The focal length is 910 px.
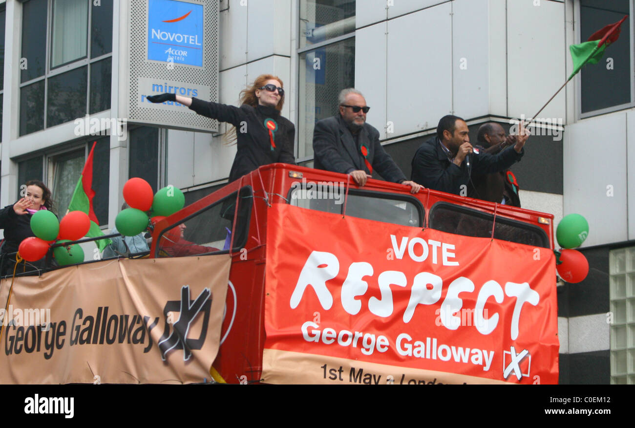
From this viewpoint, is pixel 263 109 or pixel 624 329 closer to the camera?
pixel 263 109

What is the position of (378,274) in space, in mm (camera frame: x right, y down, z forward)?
(473, 469, 7070)

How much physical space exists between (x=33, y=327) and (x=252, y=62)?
25.2ft

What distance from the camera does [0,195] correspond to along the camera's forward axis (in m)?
20.6

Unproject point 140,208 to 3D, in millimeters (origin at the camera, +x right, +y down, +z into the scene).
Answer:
(-1677, -53, 8641)

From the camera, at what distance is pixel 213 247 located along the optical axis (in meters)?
7.35

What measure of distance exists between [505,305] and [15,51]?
16.1m

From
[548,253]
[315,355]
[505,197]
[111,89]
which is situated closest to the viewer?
[315,355]

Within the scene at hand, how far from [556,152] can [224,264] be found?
641 centimetres

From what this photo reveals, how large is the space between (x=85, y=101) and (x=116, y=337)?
1167 cm

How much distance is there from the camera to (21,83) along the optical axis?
67.3 feet

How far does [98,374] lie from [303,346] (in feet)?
7.54

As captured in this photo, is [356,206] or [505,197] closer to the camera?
[356,206]

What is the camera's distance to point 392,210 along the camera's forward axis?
739 centimetres

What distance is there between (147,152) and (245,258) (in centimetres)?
1088

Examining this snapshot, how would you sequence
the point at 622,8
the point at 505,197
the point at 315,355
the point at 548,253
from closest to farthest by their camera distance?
the point at 315,355, the point at 548,253, the point at 505,197, the point at 622,8

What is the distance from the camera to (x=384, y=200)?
7367 mm

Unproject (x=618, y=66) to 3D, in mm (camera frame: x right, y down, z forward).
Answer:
(3930, -1928, 11875)

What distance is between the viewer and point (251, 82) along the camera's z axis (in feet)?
50.2

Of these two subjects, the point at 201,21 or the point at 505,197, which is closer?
the point at 505,197

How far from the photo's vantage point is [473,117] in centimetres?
1170

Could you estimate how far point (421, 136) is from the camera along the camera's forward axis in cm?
1234

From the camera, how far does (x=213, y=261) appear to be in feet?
23.6
